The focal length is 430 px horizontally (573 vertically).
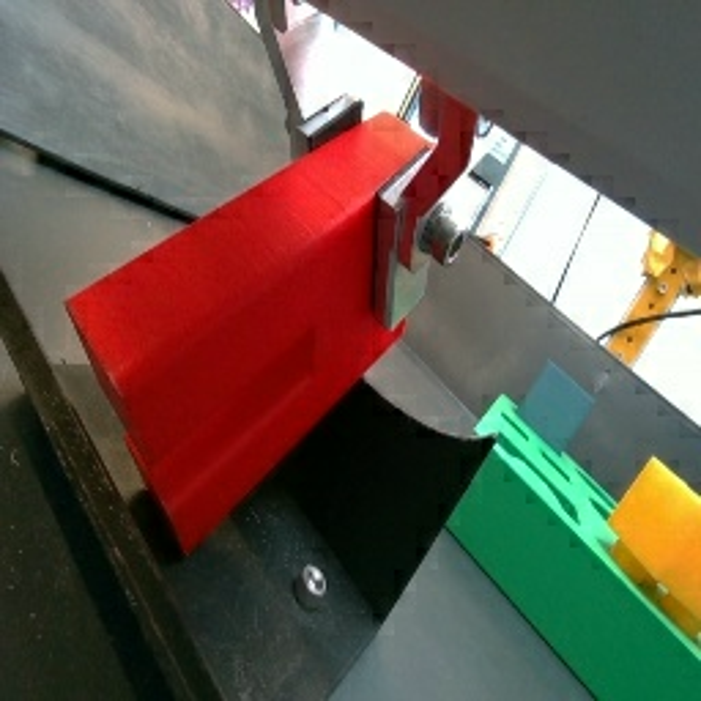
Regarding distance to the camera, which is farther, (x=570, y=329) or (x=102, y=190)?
(x=570, y=329)

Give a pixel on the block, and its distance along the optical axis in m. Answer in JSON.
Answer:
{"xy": [242, 351], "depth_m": 0.101}

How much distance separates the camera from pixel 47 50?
0.907 feet

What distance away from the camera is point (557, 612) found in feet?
0.798

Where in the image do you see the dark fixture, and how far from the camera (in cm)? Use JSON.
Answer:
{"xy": [351, 527], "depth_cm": 16.5}

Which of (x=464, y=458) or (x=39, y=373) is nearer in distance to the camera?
(x=39, y=373)

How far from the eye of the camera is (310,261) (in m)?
0.106

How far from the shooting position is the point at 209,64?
1.365ft

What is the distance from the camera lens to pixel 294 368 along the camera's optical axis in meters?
0.122

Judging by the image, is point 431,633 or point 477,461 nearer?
point 477,461

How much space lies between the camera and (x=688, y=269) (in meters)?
0.524

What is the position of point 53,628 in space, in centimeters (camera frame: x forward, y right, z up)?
(10.0, -6.8, -4.9)

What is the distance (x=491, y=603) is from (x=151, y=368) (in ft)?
0.732

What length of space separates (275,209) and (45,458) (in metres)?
0.092

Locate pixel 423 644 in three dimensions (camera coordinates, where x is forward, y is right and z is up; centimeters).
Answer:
(17.9, 3.4, -9.3)

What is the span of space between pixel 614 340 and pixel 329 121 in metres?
0.563

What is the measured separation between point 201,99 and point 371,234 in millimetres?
347

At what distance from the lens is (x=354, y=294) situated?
0.128 meters

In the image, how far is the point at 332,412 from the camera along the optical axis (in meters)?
0.170
